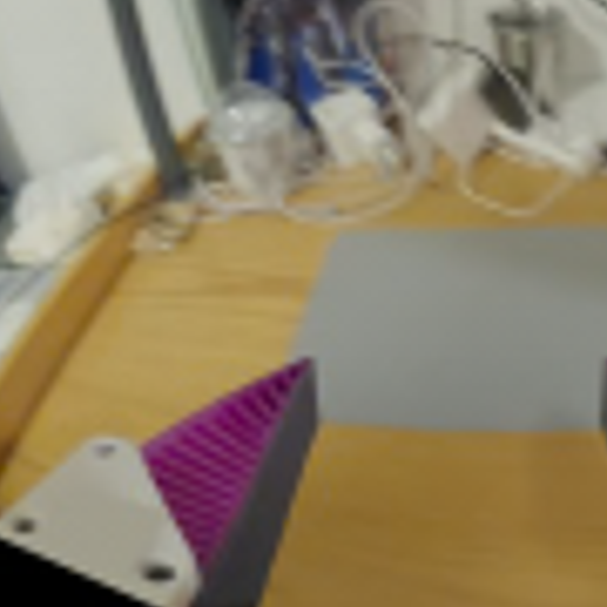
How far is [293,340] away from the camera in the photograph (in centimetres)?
47.9

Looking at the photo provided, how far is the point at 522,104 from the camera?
1.699 feet

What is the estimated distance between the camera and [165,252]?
61.0 cm

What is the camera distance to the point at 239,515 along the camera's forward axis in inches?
4.16

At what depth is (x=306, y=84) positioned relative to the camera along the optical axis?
2.195ft

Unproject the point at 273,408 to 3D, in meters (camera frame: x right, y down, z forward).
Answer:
(-0.008, 0.026, 0.145)

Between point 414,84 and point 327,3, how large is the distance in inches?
6.40

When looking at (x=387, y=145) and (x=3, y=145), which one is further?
(x=3, y=145)

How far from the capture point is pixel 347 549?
1.118 feet

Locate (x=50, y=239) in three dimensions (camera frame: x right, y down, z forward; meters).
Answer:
(-0.366, -0.067, 0.790)

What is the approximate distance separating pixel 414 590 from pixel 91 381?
0.323m

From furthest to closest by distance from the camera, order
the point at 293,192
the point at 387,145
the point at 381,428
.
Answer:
the point at 293,192, the point at 387,145, the point at 381,428

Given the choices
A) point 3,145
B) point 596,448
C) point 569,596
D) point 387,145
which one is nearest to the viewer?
point 569,596

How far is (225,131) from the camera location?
0.604 m

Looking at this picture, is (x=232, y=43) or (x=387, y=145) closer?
(x=387, y=145)

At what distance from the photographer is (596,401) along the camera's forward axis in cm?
36.1

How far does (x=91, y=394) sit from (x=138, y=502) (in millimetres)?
421

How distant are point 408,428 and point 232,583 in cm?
30.9

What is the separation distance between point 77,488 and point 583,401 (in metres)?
0.347

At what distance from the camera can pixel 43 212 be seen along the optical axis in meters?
0.796

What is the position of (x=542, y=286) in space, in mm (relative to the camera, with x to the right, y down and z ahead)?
(189, -9, 446)

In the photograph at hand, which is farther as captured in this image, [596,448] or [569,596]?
[596,448]

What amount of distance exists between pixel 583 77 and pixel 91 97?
0.748m
